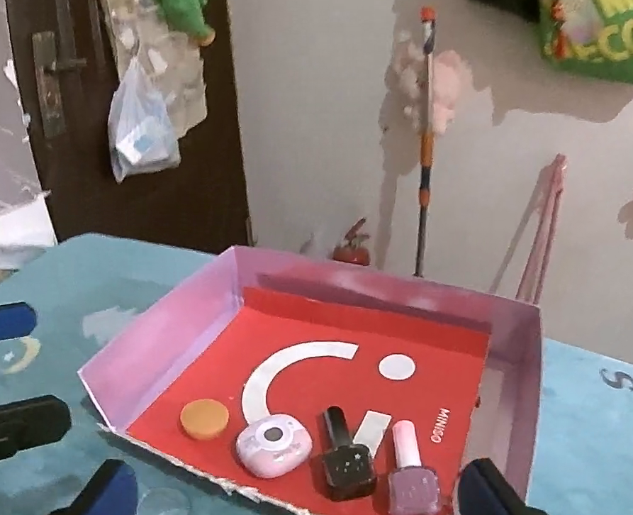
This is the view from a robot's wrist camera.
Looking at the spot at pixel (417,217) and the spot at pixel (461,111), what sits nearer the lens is the spot at pixel (461,111).
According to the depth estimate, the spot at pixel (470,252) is 1.35 meters from the camera.
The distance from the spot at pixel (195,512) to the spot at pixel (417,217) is 1.25 meters.
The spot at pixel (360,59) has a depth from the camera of 1.23 meters.
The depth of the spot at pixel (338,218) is 1.52 meters.
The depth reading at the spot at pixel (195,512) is 0.25 meters.
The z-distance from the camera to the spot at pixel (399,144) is 1.31 meters.
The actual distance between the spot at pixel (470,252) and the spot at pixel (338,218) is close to 0.46 meters.
